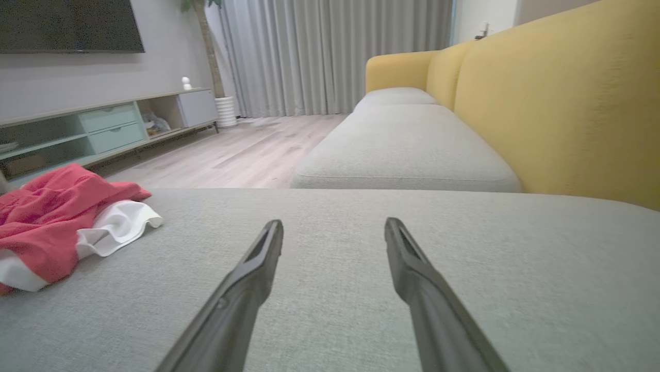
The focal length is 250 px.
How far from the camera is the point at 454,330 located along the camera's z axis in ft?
0.206

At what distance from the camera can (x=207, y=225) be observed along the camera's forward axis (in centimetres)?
34.9

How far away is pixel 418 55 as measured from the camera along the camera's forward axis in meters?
2.434

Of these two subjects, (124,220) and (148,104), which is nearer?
(124,220)

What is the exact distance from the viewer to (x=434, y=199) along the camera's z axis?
0.388 metres

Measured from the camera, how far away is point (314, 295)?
225 mm

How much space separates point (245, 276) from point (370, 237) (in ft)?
0.746

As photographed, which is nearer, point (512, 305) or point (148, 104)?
point (512, 305)

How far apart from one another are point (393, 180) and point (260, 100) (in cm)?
371.8

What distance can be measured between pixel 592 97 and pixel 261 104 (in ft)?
12.848

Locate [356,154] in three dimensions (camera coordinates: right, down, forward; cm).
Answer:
(6.9, -13.7, 66.7)

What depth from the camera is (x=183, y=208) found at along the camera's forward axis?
1.339 feet

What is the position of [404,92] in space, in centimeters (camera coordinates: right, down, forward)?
(59.3, -91.2, 202.1)

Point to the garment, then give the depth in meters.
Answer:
(56, 217), 0.294 meters

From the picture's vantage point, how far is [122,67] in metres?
2.177

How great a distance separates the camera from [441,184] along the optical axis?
55.7 centimetres

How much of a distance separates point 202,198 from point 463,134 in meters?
0.756
